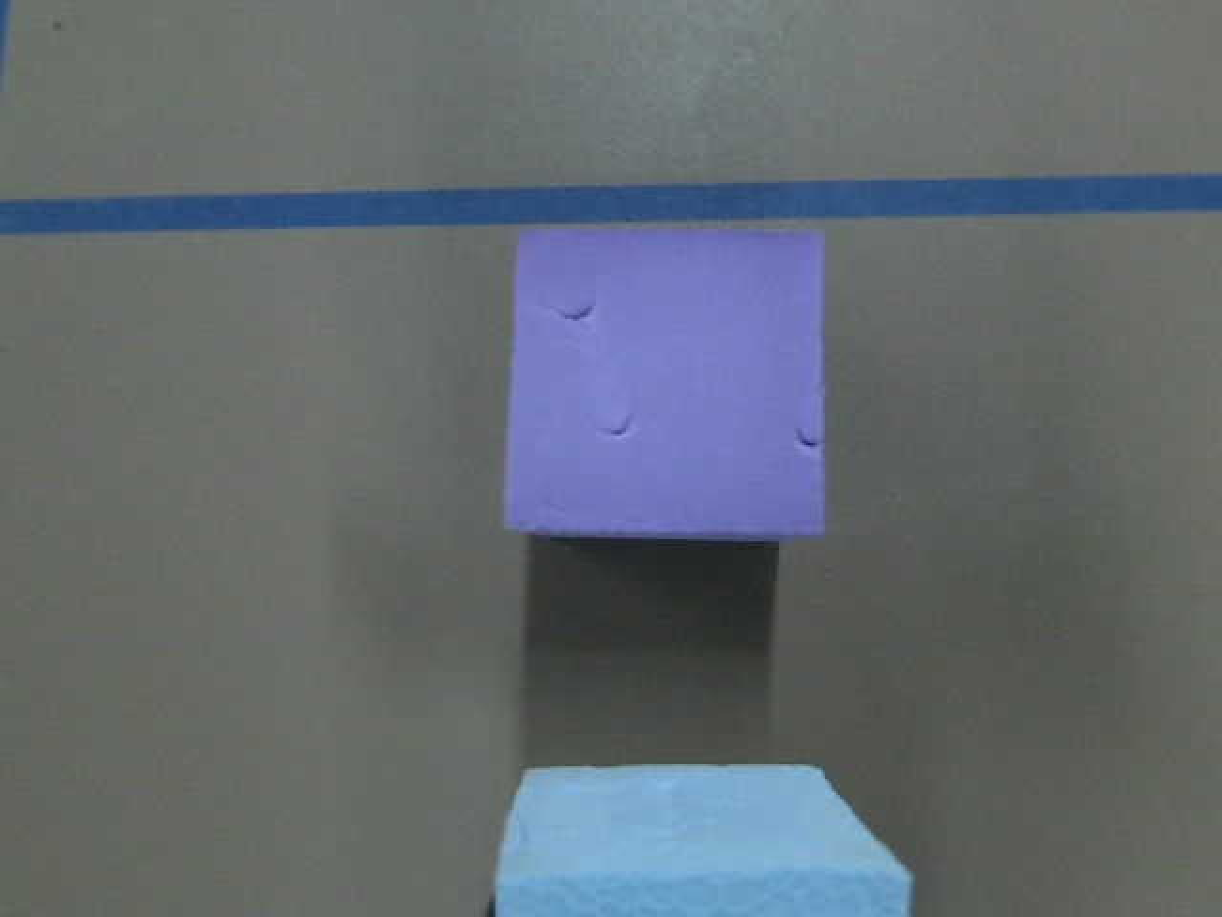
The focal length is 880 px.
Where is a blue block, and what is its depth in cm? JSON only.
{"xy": [659, 839], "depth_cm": 14.2}
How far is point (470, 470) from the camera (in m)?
0.224
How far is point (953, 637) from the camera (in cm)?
21.4
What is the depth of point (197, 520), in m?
0.227
